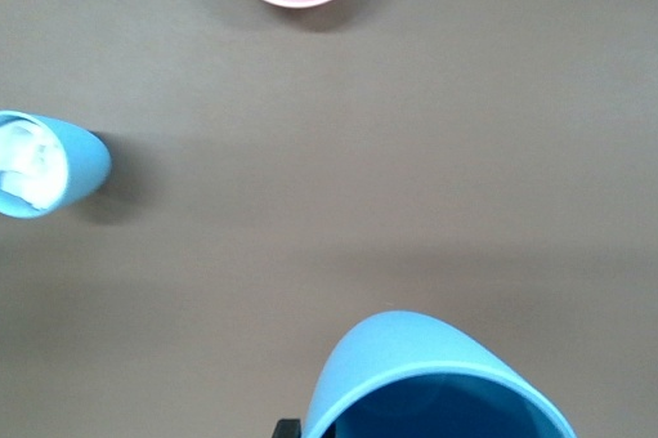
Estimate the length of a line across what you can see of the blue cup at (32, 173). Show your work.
Actual size ≈ 8.5 cm
Opposite edges: (25, 218), (43, 115)
Size in pixels = √((43 − 25)² + (218 − 115)²) = 105 px
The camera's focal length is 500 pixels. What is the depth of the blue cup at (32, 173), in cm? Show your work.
Depth = focal length × actual size / size in pixels = 500 × 8.5 / 105 = 40.5 cm
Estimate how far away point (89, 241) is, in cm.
49.7
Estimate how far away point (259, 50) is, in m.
0.453
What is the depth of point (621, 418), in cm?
55.5
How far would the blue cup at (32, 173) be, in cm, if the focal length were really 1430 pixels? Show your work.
Depth = focal length × actual size / size in pixels = 1430 × 8.5 / 105 = 115.8 cm
